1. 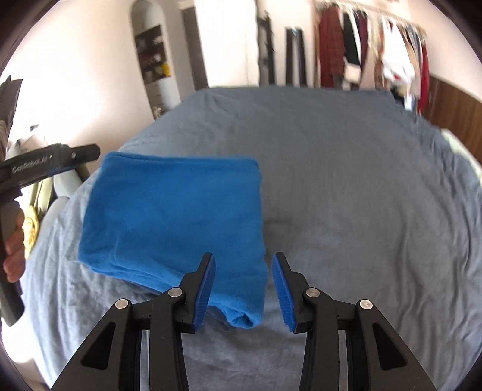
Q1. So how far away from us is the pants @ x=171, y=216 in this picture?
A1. about 0.209 m

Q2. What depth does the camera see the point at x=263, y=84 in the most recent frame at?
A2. about 1.369 m

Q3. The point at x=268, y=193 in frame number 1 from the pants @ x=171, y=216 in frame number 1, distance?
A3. about 0.204 m

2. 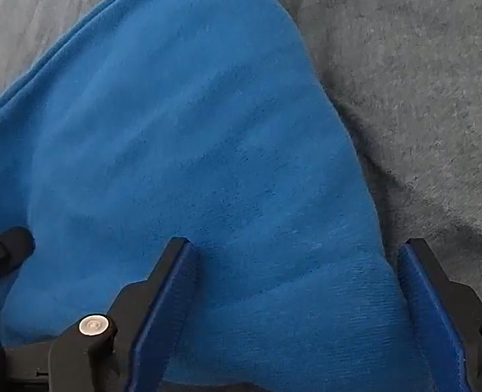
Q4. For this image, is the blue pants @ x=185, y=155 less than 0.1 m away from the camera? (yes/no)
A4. no

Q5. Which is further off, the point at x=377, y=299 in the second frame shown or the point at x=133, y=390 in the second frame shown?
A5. the point at x=377, y=299 in the second frame shown

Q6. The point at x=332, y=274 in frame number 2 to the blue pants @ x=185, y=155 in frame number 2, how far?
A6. about 0.059 m

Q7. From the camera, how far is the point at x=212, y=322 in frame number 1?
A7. about 0.204 m

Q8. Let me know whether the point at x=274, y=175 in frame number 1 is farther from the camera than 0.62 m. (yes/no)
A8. no

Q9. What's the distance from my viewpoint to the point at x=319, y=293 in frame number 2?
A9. about 0.099 m

